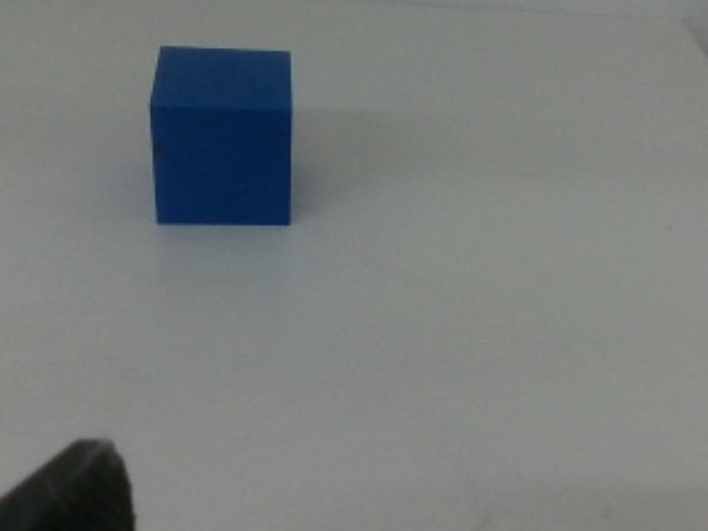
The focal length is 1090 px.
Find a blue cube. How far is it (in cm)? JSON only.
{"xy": [224, 88], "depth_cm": 41.9}
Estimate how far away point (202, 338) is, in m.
0.37
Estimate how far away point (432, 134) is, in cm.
51.5
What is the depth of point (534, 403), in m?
0.35
